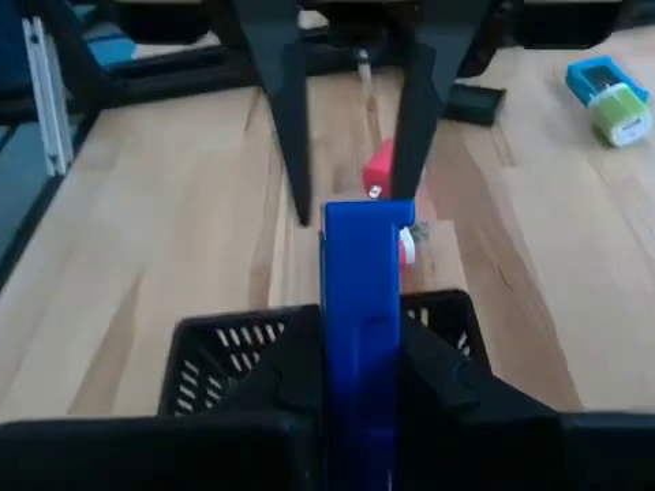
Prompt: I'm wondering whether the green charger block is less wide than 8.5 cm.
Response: Yes

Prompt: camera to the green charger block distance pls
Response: 31.5 cm

